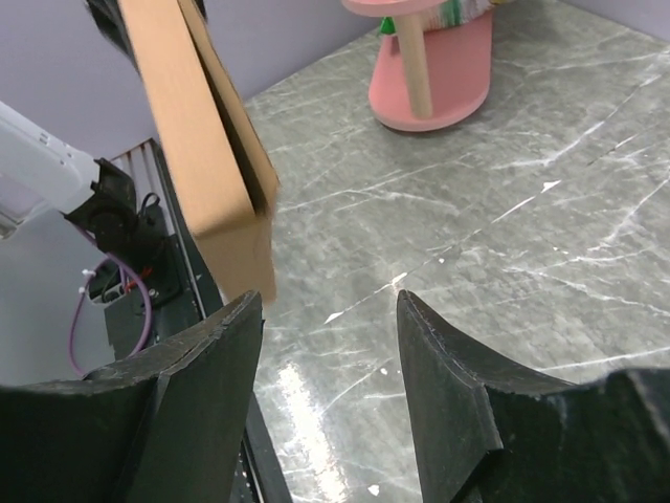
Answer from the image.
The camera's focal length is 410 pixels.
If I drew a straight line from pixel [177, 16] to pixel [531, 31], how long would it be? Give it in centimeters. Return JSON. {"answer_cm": 64.4}
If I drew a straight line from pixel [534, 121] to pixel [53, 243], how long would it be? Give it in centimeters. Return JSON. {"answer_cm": 78.0}
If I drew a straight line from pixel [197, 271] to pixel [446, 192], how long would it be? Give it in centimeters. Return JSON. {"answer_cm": 35.4}
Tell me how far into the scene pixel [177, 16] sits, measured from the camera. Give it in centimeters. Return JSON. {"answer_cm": 20.4}
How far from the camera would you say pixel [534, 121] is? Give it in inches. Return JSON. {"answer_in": 21.8}
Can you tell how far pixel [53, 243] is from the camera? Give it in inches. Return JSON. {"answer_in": 27.3}
